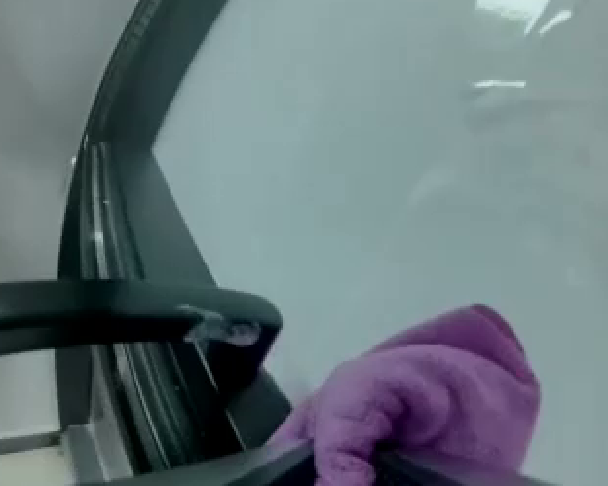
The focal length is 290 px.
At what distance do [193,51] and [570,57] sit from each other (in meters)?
0.433

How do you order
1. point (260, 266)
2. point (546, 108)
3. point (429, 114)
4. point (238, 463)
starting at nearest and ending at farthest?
point (238, 463) → point (546, 108) → point (429, 114) → point (260, 266)

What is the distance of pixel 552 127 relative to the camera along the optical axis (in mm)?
99

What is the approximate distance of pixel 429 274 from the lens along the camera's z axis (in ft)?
0.423

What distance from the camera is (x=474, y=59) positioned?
12.9cm

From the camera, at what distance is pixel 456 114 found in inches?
5.22

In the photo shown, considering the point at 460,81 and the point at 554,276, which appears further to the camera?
the point at 460,81

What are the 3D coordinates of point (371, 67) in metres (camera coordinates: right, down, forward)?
(0.040, -0.115, 0.179)

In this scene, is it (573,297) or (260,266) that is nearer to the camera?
(573,297)

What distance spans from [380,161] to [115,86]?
1.421 ft

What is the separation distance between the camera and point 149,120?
416mm

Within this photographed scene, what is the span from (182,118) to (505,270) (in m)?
0.400

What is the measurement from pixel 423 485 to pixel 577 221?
11.2cm

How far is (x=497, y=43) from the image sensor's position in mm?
121

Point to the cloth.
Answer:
(404, 405)

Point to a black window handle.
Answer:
[84,315]

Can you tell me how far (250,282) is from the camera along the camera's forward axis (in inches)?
8.64

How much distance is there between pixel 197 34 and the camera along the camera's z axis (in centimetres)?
37.2

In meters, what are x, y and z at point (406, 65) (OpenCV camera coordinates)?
(0.057, -0.108, 0.160)
